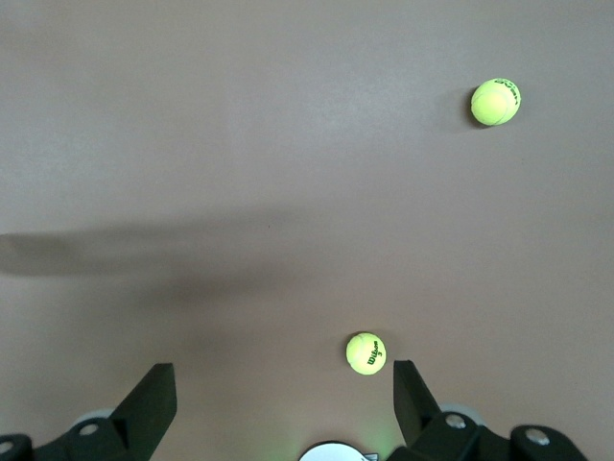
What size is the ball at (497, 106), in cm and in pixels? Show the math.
Physical size ≈ 6.5 cm
Edges: (485, 82), (505, 121)
Size in pixels = sqrt((505 - 485)^2 + (121 - 82)^2) = 44 px
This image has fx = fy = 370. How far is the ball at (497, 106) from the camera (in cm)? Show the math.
Depth = focal length * physical size / size in pixels = 370 * 6.5 / 44 = 54.7 cm
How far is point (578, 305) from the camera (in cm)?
66.1
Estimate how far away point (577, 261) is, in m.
0.643
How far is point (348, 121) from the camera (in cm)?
59.3
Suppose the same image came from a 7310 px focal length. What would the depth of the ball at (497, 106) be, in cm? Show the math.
Depth = focal length * physical size / size in pixels = 7310 * 6.5 / 44 = 1079.9 cm
